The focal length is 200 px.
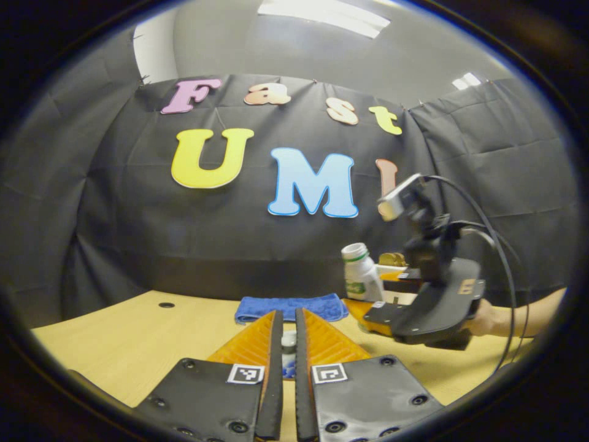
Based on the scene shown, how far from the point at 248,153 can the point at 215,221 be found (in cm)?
36.6

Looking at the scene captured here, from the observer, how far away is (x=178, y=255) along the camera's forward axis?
25.98 inches

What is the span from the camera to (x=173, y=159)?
71.0 centimetres

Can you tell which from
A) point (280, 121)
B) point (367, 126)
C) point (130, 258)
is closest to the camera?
point (130, 258)

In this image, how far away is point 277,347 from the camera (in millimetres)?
77

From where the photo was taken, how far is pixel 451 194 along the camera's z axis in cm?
81.8

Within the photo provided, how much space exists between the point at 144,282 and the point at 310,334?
34.73 inches

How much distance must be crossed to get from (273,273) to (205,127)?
0.818 m

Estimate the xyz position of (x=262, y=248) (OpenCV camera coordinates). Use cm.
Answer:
(-12.1, 11.9, 73.6)

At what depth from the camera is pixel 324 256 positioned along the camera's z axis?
78.3 cm

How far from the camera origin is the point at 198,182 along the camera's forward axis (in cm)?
72.1

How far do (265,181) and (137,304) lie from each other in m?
0.748

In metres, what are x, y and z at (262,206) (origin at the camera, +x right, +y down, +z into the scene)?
(-0.125, -0.065, 0.765)

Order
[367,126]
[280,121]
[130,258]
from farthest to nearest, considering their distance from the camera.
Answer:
[367,126]
[280,121]
[130,258]

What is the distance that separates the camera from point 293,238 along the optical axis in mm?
768

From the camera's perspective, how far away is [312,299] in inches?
26.57

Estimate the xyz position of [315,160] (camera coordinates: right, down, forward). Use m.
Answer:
(0.096, -0.315, 0.859)

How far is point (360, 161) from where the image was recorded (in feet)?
3.006

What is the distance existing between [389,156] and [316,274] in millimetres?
831

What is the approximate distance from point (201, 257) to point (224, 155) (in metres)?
0.494

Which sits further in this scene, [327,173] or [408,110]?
[408,110]

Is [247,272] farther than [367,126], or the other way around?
[367,126]
